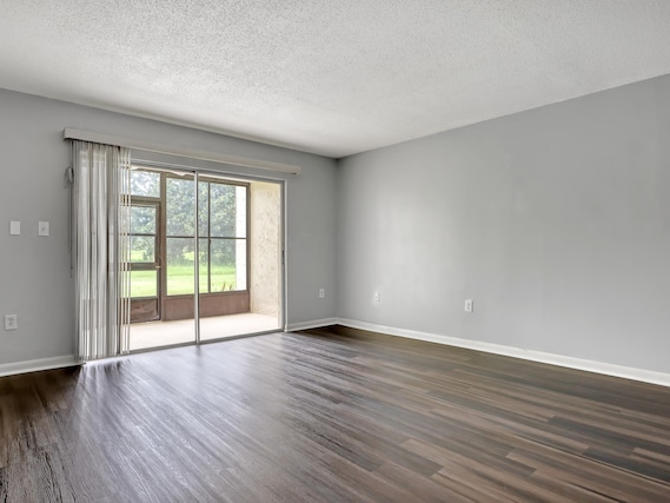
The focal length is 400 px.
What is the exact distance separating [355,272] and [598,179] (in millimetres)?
3153

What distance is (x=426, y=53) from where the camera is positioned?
2855 millimetres

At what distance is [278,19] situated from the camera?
2.38 m

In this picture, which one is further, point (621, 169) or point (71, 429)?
point (621, 169)

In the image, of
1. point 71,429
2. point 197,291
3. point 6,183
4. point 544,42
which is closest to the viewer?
point 71,429

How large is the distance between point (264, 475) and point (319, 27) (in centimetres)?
257

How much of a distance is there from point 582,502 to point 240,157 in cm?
443

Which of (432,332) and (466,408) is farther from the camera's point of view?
(432,332)

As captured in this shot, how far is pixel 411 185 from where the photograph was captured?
508 centimetres

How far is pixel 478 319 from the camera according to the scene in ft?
14.5

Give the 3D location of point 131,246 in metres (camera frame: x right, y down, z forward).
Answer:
(-2.16, -0.05, 4.12)

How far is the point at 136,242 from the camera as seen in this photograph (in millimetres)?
4423

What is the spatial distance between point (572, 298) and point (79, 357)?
15.3 feet

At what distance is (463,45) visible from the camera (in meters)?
2.75

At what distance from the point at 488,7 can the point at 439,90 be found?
1.20m

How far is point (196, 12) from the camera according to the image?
7.51ft

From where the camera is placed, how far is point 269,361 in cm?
391

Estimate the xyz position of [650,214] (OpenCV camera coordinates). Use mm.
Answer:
(2599, -301, 3357)

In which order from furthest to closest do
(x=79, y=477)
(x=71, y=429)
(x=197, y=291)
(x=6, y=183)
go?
(x=197, y=291), (x=6, y=183), (x=71, y=429), (x=79, y=477)

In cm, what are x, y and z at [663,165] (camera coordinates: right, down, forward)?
(265, -70, 330)

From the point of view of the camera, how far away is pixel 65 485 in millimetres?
1770

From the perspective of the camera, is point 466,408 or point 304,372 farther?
point 304,372

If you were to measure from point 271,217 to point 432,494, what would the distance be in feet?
14.7
